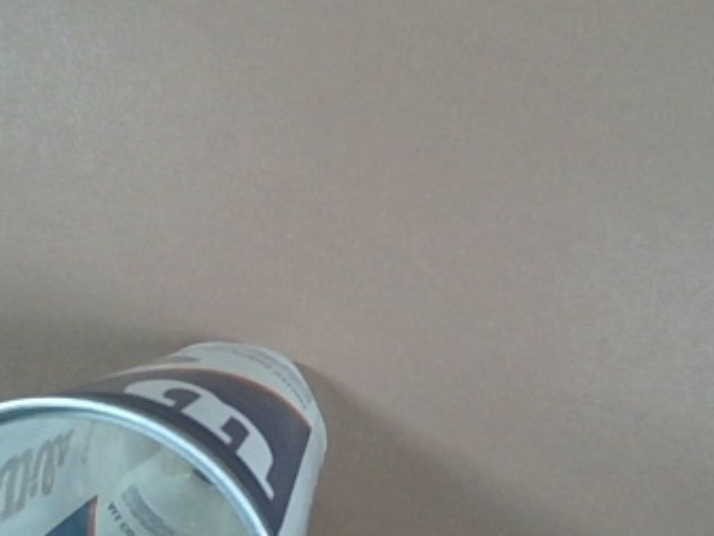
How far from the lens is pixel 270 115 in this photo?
34.8cm

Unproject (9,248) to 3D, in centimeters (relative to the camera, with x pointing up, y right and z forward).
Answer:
(0.8, -14.9, 35.0)

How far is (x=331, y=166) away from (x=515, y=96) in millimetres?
80

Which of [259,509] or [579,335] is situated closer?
[259,509]

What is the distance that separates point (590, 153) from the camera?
33.9cm

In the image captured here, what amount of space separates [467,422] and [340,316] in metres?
0.07

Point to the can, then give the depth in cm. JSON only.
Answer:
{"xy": [208, 424], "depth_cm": 16.4}

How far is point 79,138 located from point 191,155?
49mm

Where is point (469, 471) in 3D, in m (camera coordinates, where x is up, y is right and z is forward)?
(-0.084, 0.046, 0.332)

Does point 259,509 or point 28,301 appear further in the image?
point 28,301

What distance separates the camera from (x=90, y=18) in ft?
1.17

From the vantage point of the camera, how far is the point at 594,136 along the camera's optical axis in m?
0.34

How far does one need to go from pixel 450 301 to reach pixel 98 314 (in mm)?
148

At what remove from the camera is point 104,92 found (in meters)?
0.35

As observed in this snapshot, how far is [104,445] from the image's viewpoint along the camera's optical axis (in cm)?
24.4

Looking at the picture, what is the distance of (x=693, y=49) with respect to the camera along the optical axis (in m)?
0.34

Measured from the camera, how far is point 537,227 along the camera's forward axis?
1.110ft
